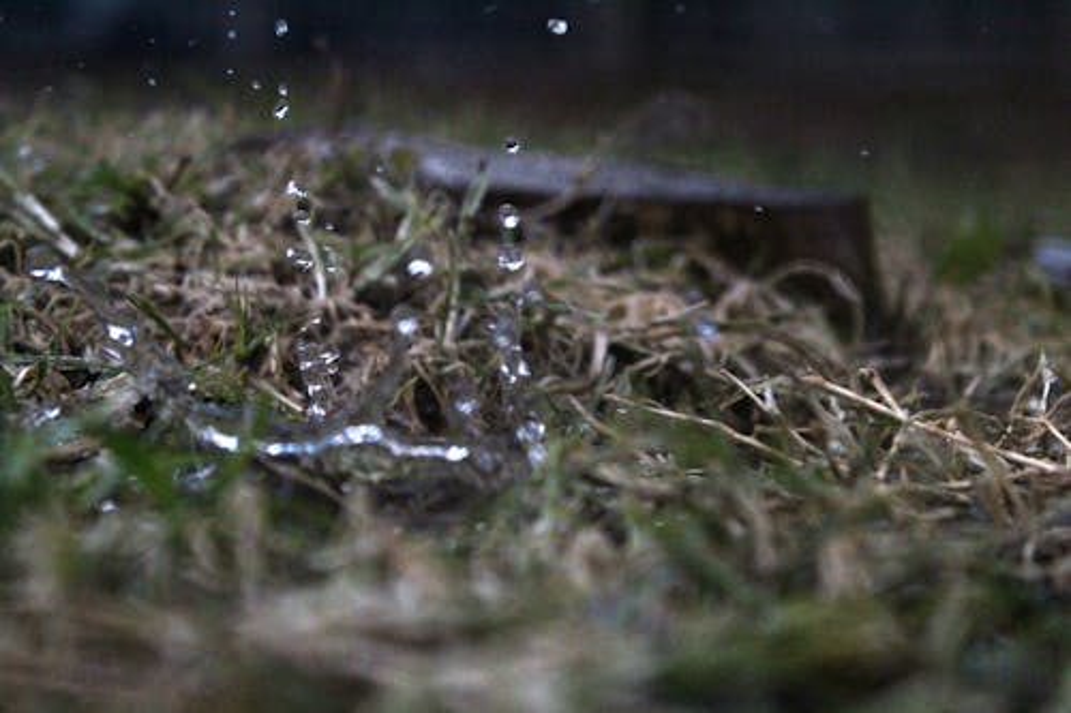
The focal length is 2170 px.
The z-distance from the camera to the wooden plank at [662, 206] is 94.0 cm.
